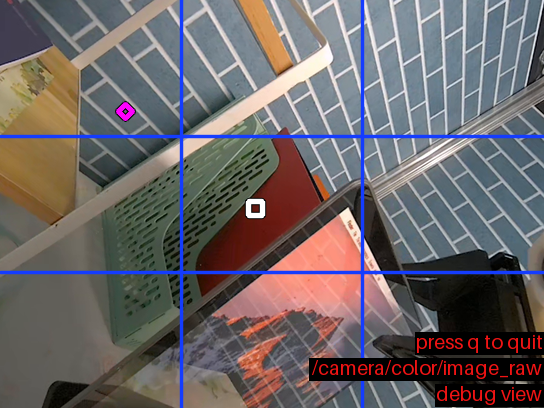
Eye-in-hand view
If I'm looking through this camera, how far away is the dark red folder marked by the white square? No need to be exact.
61 centimetres

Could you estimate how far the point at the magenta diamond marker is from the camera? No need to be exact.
61 centimetres

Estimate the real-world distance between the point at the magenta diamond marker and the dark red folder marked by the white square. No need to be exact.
23 centimetres

